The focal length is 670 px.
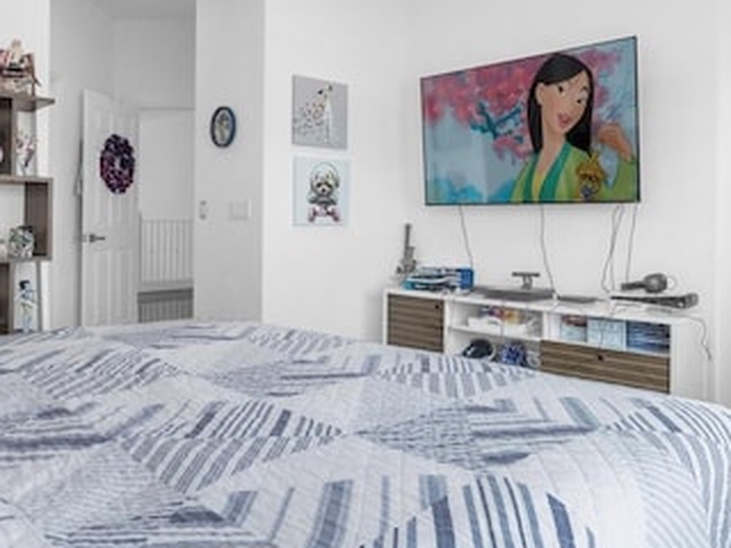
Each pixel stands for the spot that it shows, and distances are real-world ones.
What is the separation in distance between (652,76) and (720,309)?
1250 mm

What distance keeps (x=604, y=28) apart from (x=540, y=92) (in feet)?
1.58

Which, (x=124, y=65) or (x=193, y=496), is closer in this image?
(x=193, y=496)

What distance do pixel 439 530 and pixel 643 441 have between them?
18.6 inches

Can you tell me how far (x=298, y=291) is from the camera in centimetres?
397

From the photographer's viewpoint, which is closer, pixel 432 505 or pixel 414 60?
pixel 432 505

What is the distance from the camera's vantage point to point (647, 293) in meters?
3.29

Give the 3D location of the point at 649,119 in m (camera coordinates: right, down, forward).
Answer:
(1.51, -0.82, 3.43)

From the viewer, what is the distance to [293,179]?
3.93 meters

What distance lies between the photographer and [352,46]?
4.21 m

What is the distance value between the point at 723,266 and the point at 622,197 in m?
0.59

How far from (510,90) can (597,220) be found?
3.00ft

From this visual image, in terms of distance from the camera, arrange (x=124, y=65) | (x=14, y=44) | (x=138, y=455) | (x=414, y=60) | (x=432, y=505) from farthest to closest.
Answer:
(x=124, y=65)
(x=414, y=60)
(x=14, y=44)
(x=138, y=455)
(x=432, y=505)

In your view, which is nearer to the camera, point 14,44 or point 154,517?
point 154,517

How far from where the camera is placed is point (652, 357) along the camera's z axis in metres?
3.09

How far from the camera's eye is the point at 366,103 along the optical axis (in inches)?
170

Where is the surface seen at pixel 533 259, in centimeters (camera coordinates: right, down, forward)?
(101, -10, 395)

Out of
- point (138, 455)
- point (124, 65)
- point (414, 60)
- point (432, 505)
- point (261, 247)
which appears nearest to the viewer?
point (432, 505)

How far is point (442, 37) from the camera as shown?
4322 mm

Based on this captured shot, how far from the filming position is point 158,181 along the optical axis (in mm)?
6012

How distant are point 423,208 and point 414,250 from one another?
29cm

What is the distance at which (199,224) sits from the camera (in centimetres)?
427

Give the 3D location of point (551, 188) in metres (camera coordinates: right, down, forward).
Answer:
(1.06, -0.49, 3.71)
